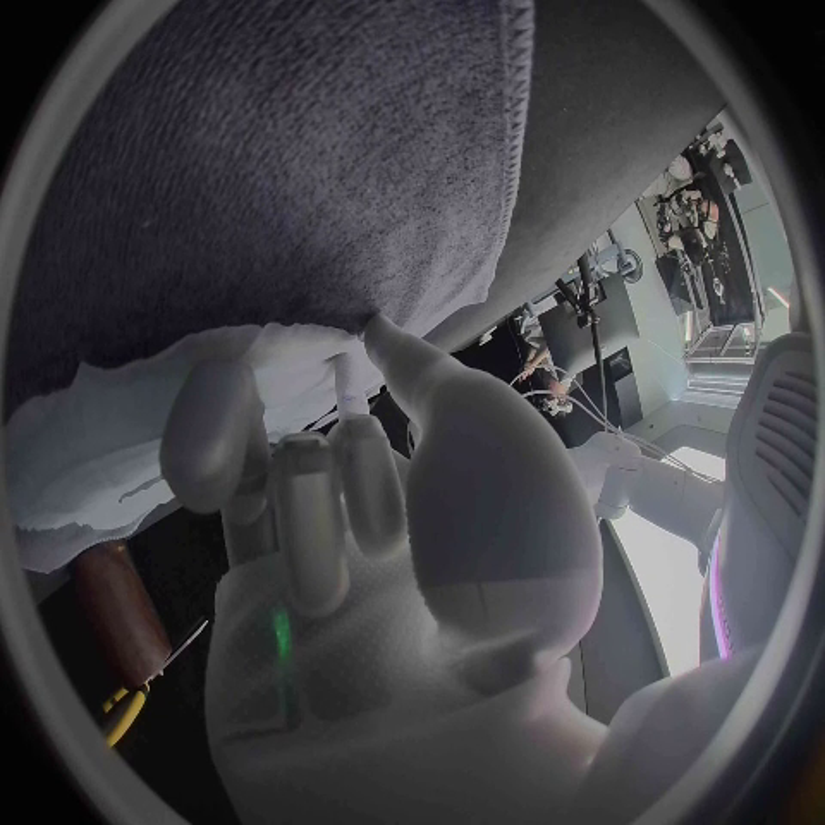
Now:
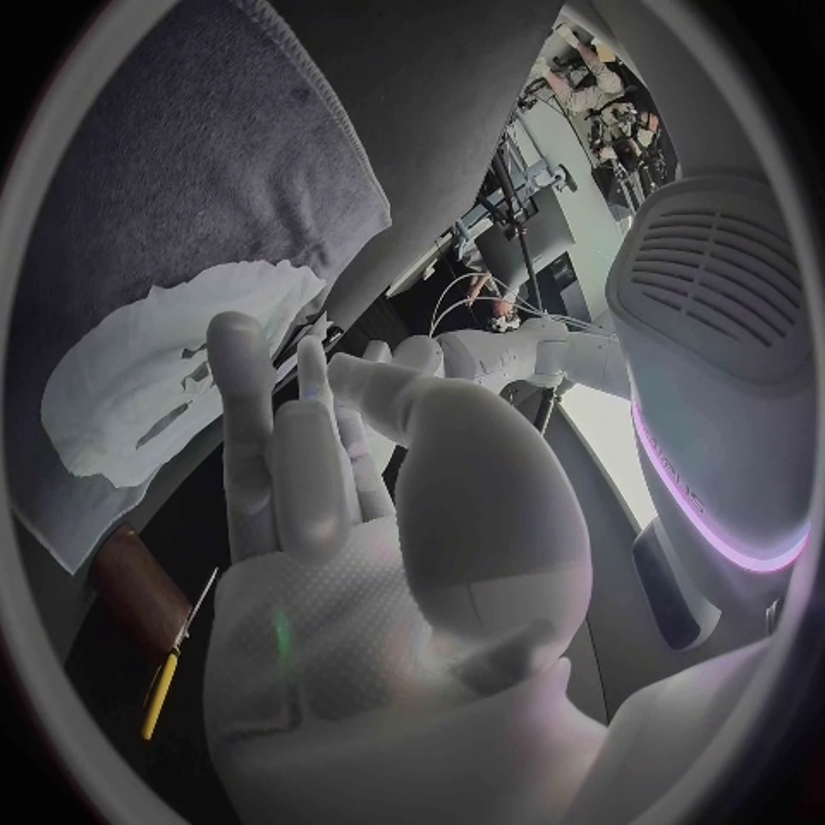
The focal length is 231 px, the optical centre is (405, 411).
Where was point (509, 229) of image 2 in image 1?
[582, 316]
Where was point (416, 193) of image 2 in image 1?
[520, 267]
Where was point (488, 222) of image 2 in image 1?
[554, 301]
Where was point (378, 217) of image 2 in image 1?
[476, 288]
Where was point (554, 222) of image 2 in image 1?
[620, 312]
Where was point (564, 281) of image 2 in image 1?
[619, 370]
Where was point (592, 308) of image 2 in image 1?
[644, 405]
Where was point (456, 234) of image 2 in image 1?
[522, 307]
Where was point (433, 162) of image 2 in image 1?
[554, 235]
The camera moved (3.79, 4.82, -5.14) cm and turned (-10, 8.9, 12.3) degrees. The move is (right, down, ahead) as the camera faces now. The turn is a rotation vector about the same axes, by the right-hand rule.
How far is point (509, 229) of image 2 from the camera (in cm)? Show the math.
Same point in image 1: (582, 316)
Lens distortion: too large to triangulate
Depth ≈ 62.9 cm
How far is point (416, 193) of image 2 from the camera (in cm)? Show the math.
Same point in image 1: (520, 267)
Lens distortion: too large to triangulate
Depth ≈ 22.5 cm
